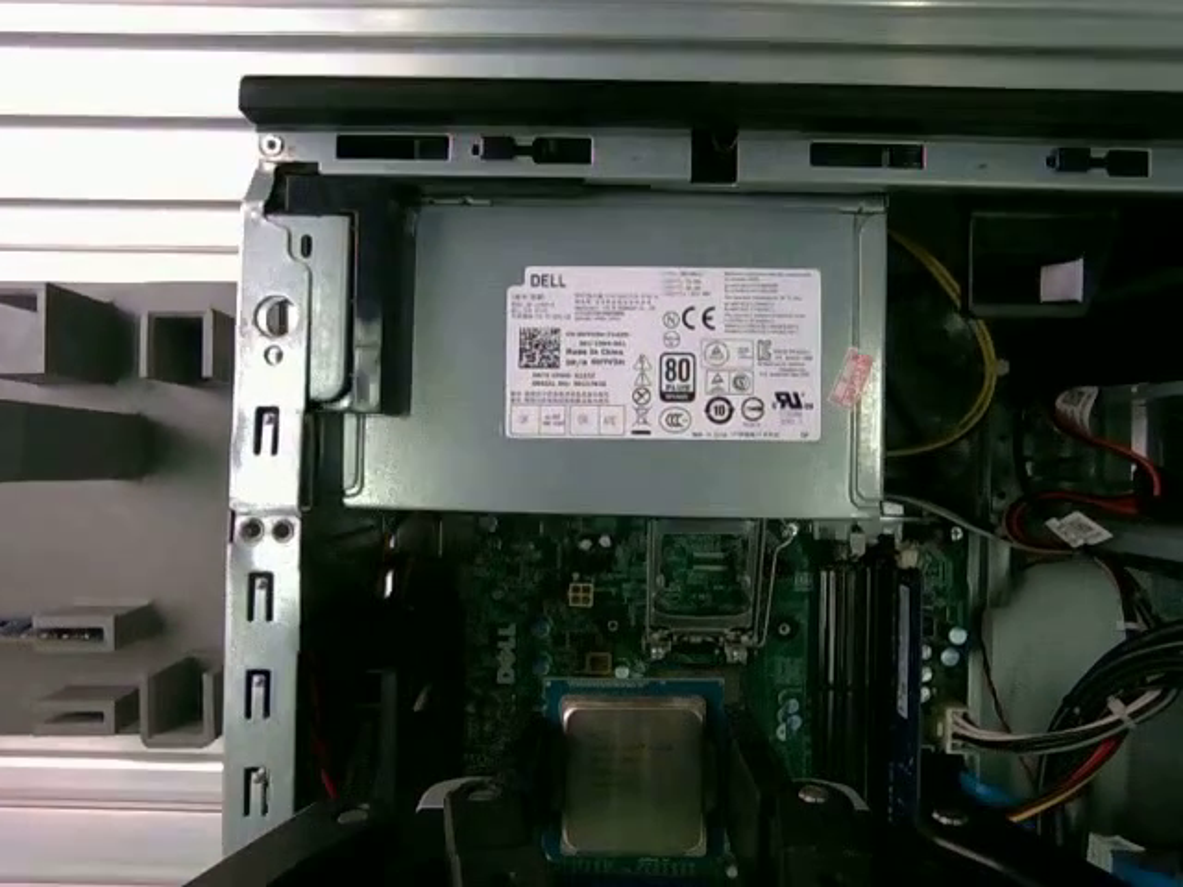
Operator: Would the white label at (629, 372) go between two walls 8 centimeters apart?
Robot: Yep.
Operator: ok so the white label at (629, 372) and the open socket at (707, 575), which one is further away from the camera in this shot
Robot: open socket
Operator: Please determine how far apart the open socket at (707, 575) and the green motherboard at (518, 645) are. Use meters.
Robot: 0.088
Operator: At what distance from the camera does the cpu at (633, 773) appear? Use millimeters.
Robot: 146
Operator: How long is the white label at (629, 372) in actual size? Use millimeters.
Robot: 77
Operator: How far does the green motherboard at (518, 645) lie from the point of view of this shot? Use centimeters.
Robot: 32.1
